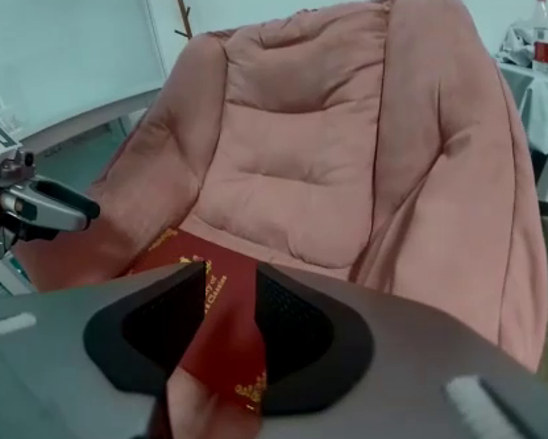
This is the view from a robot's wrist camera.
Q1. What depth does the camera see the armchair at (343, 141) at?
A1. 32.4 centimetres

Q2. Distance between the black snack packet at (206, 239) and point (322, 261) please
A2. can't see any black snack packet

